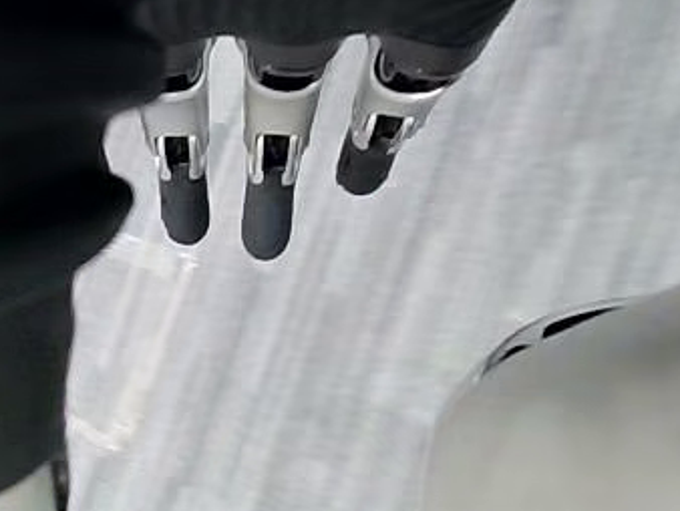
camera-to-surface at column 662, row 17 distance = 0.570 m
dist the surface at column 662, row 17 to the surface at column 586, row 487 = 0.515 m
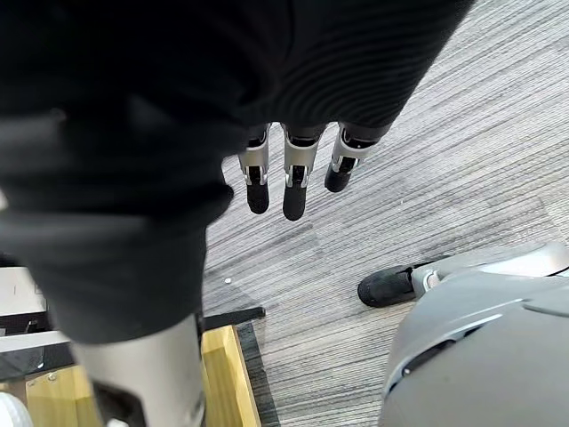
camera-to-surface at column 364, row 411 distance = 0.511 m
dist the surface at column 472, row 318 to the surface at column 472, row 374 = 0.040 m
